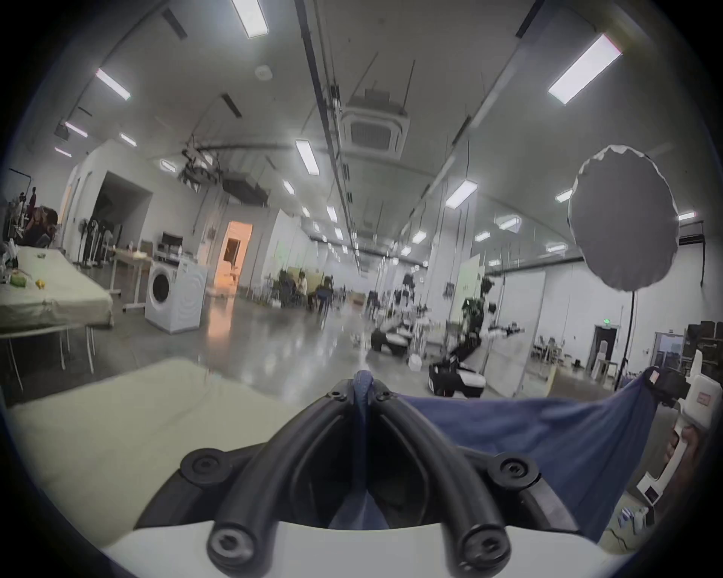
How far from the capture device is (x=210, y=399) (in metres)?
0.608

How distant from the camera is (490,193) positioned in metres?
5.815

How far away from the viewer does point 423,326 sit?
4.109 metres

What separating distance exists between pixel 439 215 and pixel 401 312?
4113mm

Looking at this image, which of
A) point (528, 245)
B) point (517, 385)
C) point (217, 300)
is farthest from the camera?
point (528, 245)

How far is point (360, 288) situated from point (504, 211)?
6.140 m

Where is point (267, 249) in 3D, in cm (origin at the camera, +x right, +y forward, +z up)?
(-301.0, 639.1, 130.6)

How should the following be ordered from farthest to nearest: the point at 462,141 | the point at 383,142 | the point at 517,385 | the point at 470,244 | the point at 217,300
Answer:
the point at 470,244 → the point at 217,300 → the point at 462,141 → the point at 383,142 → the point at 517,385

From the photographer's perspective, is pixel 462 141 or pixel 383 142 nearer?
pixel 383 142

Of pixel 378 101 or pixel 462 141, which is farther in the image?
pixel 462 141

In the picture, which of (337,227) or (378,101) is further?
(337,227)

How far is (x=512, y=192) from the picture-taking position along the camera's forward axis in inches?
205.23

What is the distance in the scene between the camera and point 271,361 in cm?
230.9

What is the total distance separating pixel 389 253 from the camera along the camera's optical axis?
319.24 inches

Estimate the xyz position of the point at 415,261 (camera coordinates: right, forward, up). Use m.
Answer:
(1.986, 7.713, 1.057)

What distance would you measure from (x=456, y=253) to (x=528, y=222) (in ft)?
12.110

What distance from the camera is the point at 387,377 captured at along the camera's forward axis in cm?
275.9

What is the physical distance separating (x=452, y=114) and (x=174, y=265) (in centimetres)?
577.4

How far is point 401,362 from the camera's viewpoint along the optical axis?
3.652 meters

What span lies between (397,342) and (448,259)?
11.540ft

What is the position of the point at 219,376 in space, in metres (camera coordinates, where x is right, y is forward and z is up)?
(-0.648, 0.788, -0.397)

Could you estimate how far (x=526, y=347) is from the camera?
219.7 centimetres

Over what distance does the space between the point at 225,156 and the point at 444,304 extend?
878.6 centimetres
